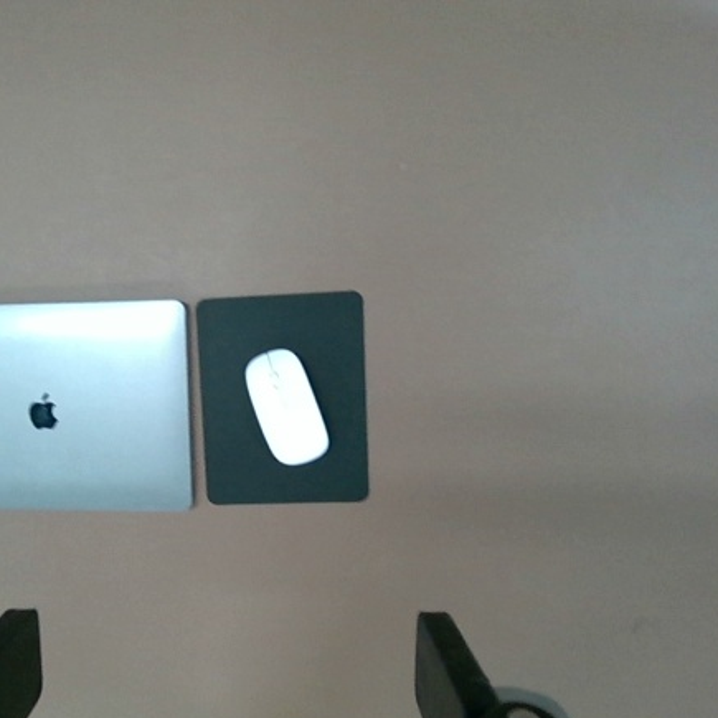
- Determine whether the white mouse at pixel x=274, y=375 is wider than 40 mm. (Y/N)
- Y.
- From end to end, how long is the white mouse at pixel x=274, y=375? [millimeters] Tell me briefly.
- 113 mm.
